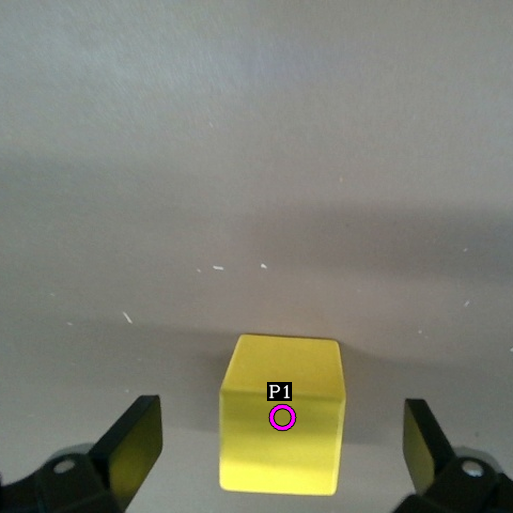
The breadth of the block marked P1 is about 5.0 cm.
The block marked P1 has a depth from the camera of 16.4 cm.
